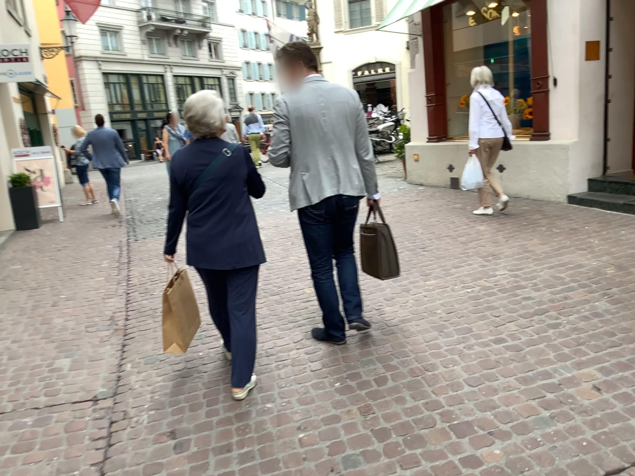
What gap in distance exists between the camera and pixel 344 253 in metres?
3.18

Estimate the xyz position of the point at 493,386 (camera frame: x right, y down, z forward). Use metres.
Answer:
(0.89, 0.73, 2.58)

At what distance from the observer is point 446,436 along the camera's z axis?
2262 millimetres

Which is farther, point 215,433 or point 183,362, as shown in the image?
point 183,362

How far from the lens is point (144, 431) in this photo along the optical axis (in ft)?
8.66

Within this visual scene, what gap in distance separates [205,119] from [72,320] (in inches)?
100

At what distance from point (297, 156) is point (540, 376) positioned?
169cm

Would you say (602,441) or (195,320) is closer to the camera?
(602,441)

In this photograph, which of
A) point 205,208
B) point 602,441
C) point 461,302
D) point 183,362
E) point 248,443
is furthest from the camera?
point 461,302

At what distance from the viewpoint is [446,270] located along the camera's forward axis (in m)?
4.28

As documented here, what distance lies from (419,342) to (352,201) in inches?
36.9

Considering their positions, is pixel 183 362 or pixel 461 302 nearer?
pixel 183 362

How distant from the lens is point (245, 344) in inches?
114

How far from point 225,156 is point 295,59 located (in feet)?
2.32

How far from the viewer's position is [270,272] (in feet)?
16.0

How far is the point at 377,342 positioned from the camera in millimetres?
3230

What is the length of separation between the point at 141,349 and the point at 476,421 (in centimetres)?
229

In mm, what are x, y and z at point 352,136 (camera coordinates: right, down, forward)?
(227, -575, 2971)

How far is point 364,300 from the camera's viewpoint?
391 centimetres

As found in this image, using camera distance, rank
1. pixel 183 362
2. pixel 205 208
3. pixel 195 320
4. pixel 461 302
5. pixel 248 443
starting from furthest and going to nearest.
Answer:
pixel 461 302
pixel 183 362
pixel 195 320
pixel 205 208
pixel 248 443

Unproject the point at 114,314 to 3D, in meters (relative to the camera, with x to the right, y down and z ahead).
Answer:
(-1.62, 0.63, 4.32)

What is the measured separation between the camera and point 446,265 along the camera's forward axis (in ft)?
14.5

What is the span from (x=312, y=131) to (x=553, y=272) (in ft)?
7.34
